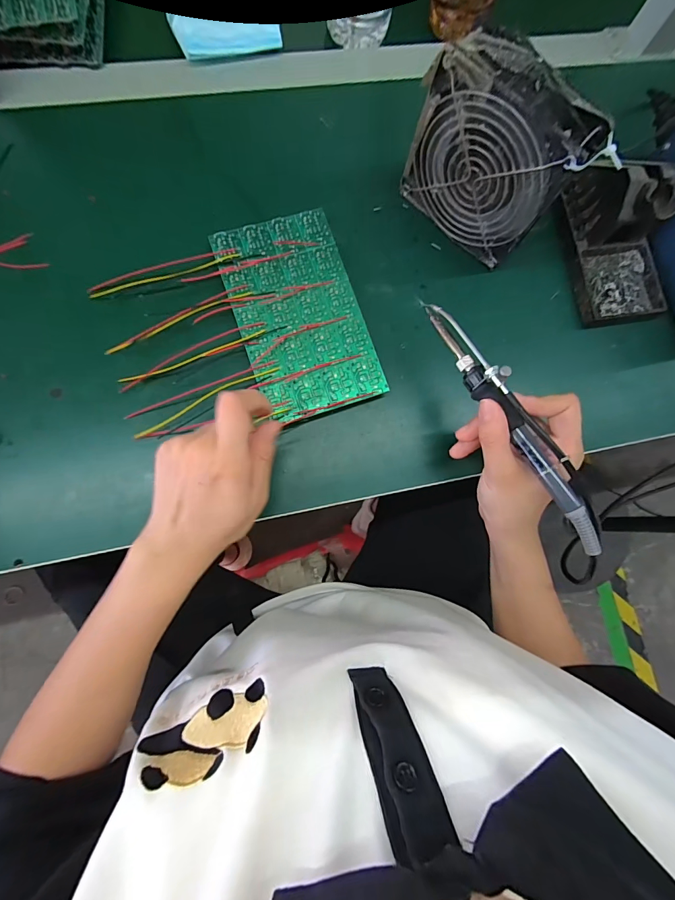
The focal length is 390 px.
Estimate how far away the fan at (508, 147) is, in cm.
30.8
